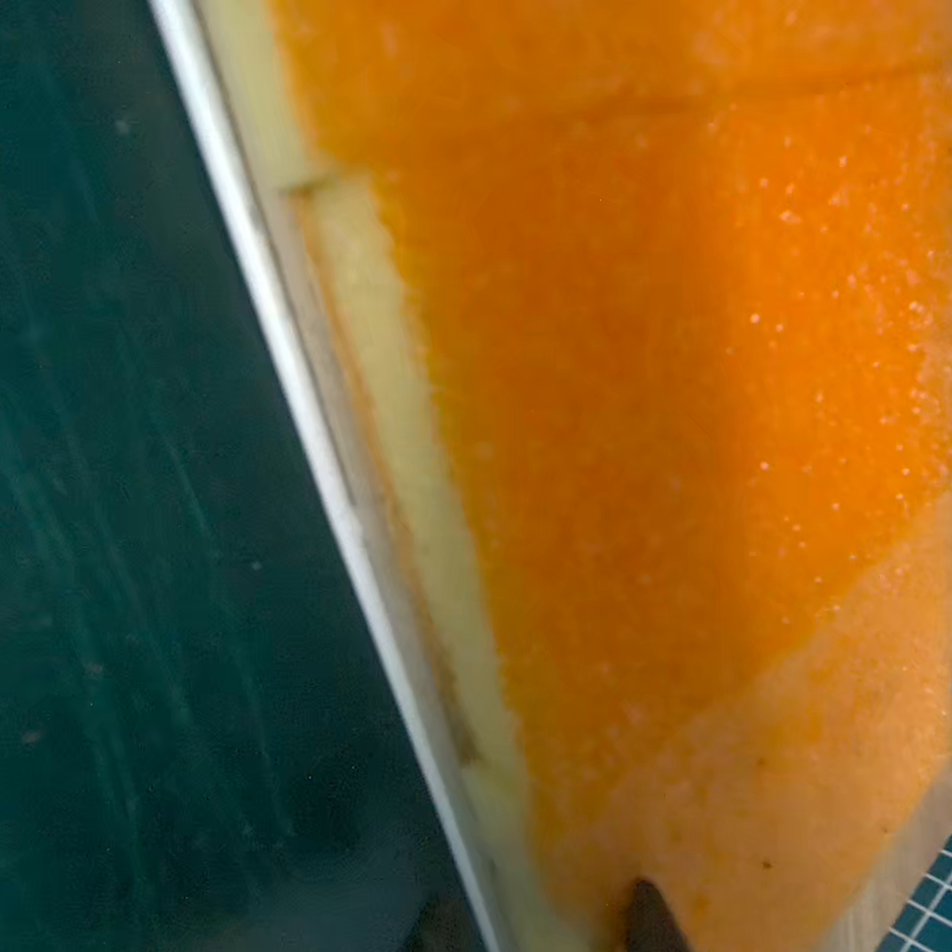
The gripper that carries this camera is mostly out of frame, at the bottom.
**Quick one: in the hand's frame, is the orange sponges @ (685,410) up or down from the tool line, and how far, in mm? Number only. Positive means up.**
62

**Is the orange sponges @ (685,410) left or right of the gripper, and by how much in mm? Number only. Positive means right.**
22

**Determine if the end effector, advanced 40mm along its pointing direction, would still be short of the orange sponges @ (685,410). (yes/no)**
No

